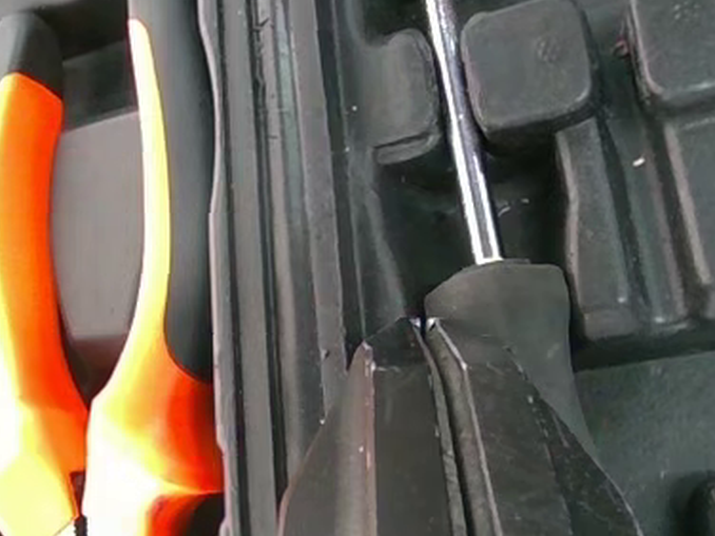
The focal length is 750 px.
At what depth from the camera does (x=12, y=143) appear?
0.454ft

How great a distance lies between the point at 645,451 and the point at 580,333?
0.020 meters

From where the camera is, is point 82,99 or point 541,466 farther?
point 82,99

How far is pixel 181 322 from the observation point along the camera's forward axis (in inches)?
4.47

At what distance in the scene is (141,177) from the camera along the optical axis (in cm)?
13.2

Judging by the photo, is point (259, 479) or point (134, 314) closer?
point (259, 479)

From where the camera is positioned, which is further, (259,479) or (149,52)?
(149,52)

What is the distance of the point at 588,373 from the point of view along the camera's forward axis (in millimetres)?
109

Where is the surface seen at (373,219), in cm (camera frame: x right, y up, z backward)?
(0.2, 0.7, -11.1)

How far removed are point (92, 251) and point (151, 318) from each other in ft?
0.084

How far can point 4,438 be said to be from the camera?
11.7 cm

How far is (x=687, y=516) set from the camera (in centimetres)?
9.9

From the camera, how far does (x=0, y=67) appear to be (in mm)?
145

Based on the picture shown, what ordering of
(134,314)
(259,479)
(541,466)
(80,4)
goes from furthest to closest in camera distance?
(80,4), (134,314), (259,479), (541,466)

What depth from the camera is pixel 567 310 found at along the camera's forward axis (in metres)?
0.100

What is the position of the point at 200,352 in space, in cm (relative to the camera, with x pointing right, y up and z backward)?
(-2.4, -1.3, -11.3)

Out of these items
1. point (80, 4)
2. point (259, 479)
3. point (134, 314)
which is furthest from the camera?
point (80, 4)

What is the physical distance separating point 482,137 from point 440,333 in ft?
0.109

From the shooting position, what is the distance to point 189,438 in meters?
0.109

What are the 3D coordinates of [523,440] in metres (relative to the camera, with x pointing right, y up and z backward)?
(0.016, -0.016, -0.070)

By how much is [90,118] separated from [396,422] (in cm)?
10.3
